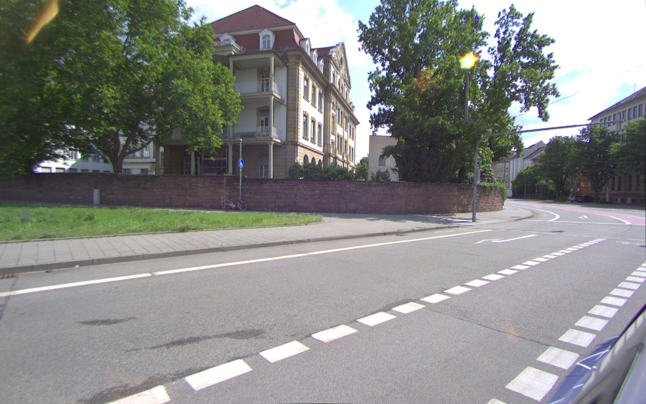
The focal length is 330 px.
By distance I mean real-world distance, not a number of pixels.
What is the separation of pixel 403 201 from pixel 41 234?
2057 centimetres

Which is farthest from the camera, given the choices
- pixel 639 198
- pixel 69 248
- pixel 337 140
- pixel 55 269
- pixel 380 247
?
pixel 639 198

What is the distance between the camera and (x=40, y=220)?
1295 cm

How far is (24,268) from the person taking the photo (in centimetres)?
658

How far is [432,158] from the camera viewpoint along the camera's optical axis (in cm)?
2361

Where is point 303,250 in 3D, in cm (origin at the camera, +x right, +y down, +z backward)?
(-42, 140, -931)

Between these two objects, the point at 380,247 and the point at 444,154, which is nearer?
the point at 380,247

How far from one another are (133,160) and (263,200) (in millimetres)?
57190

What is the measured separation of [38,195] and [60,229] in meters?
23.8

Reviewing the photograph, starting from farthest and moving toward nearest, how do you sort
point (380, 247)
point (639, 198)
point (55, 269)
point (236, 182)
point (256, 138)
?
point (639, 198), point (256, 138), point (236, 182), point (380, 247), point (55, 269)

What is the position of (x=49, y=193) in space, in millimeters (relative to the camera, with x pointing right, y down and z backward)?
(-22232, -360, -27570)

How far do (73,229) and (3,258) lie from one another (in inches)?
128

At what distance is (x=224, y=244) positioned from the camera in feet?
30.8

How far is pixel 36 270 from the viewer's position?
6.64 m

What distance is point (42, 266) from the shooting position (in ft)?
22.1

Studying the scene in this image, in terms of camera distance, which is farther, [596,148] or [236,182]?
[596,148]

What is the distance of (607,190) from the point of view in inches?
2891

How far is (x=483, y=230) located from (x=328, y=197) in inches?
415

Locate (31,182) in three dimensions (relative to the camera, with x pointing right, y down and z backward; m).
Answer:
(-24.42, -1.29, -28.38)

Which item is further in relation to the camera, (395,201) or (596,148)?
(596,148)

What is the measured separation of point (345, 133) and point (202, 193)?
122 feet

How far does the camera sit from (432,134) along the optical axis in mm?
24622

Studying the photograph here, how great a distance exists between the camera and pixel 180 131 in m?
24.1
